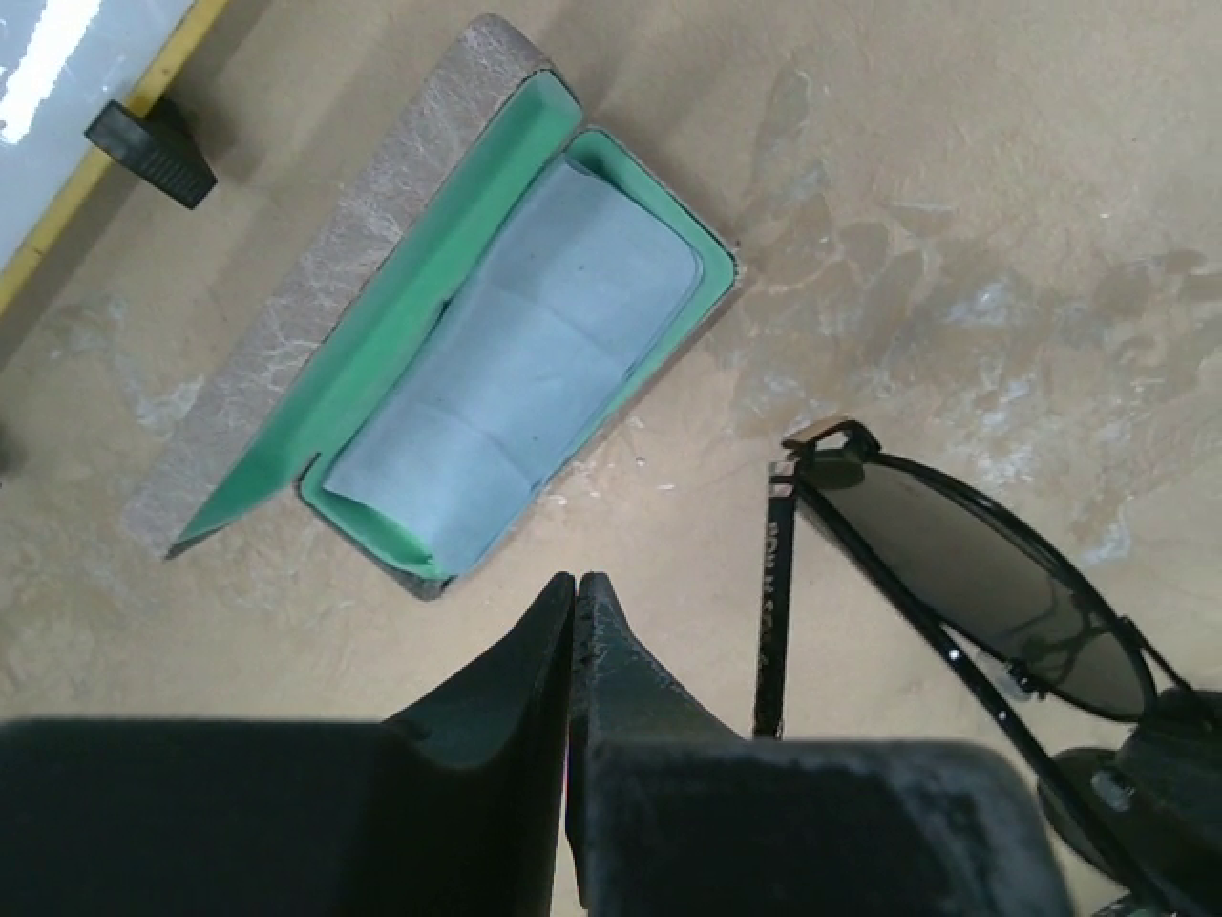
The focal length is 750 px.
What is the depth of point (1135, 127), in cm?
22.2
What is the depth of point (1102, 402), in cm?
24.8
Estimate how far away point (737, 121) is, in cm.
22.7
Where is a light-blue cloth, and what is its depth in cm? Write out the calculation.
Location: (583, 277)
Opposite edges: (407, 528), (636, 205)
Apparent span = √((636 - 407)² + (528 - 205)²) = 396 px
Real span ≈ 13.8 cm
Distance from the camera = focal length × real span / apparent span = 750 × 13.8 / 396 = 26.1 cm
